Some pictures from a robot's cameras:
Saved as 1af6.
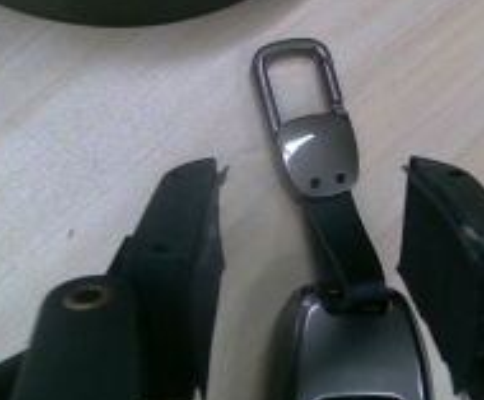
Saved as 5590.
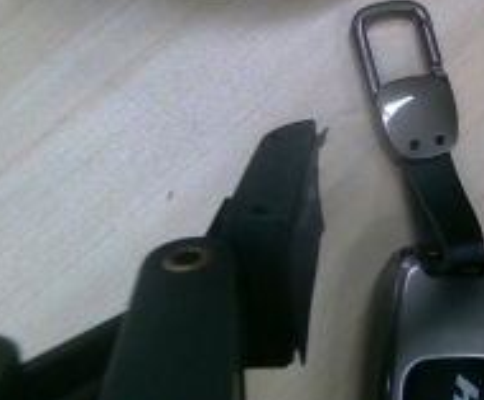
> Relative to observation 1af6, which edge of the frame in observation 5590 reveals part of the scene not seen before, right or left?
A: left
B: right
A
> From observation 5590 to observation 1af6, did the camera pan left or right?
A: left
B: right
B
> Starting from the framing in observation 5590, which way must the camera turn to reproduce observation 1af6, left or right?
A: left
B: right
B
